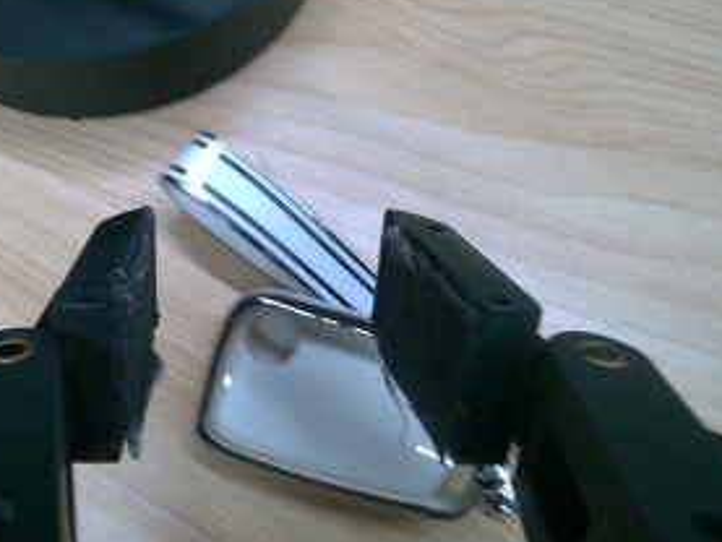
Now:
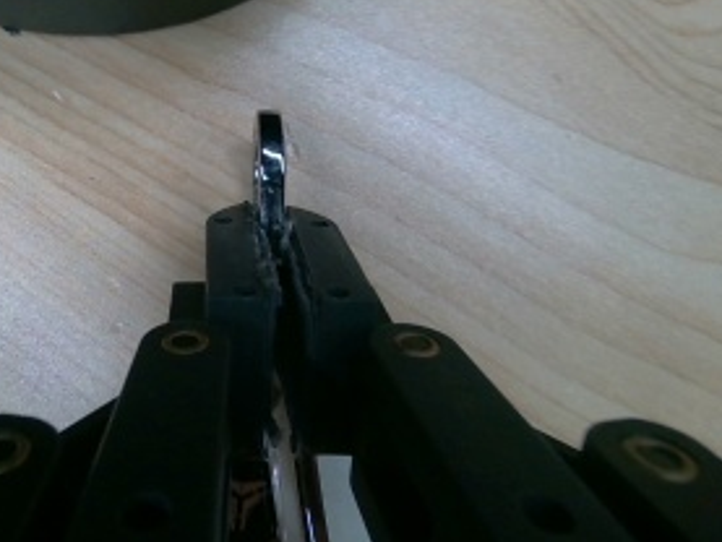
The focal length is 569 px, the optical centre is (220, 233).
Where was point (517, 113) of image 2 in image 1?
[412, 121]
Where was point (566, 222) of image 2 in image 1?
[467, 183]
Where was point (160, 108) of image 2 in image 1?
[174, 150]
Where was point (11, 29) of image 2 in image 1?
[75, 118]
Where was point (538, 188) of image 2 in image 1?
[440, 164]
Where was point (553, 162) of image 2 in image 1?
[446, 147]
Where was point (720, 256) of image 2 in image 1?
[588, 191]
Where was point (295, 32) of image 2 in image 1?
[255, 96]
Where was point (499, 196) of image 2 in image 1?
[413, 173]
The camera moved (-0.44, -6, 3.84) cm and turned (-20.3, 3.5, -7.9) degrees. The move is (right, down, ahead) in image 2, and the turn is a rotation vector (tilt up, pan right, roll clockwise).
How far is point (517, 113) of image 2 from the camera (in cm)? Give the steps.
In image 1: (412, 121)
Lens distortion: small
With the camera's turn undone = (412, 121) rotated by (20.3, -3.5, 7.9) degrees = (427, -78)
Disparity in y = -78 - 113 = -191 px
Pixels from centre = -78 - 233 = -311 px
Depth = (focal length * move down - pixels from centre * move ahead) / disparity = (569 * (-6) - (-311) * 3.84) / (-191) = (-3414 - (-1194.24)) / (-191) = -2219.76 / (-191) = 11.6 cm
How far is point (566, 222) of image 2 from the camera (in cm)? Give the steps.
In image 1: (467, 183)
Lens distortion: small
With the camera's turn undone = (467, 183) rotated by (20.3, -3.5, 7.9) degrees = (465, 5)
Disparity in y = 5 - 222 = -217 px
Pixels from centre = 5 - 233 = -228 px
Depth = (focal length * move down - pixels from centre * move ahead) / disparity = (569 * (-6) - (-228) * 3.84) / (-217) = (-3414 - (-875.52)) / (-217) = -2538.48 / (-217) = 11.7 cm
